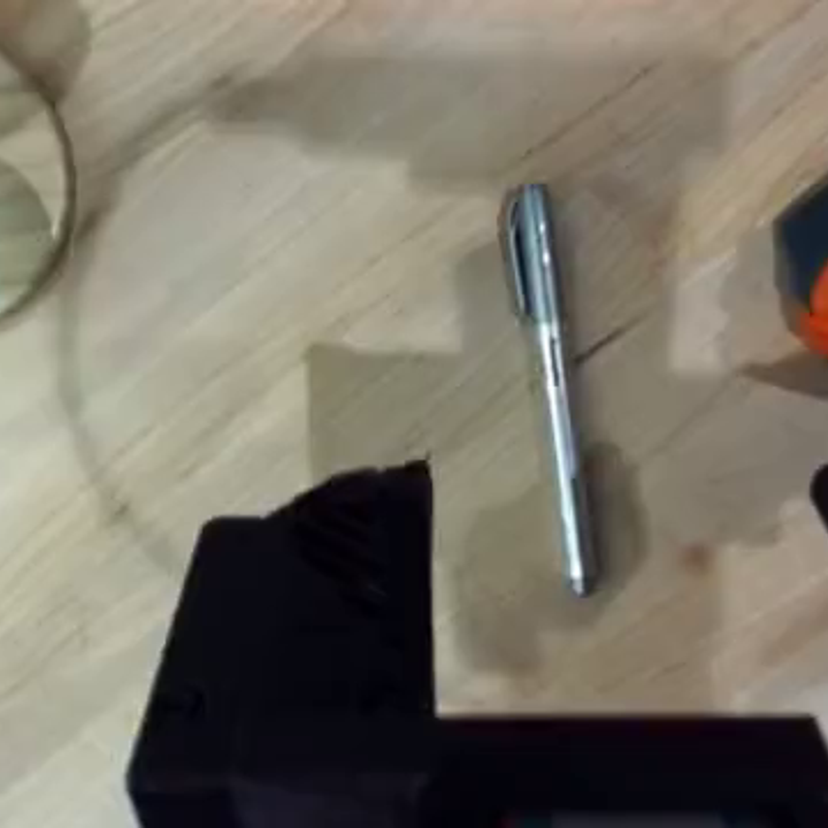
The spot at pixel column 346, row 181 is 0.0 cm above the table.
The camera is 28.7 cm above the table.
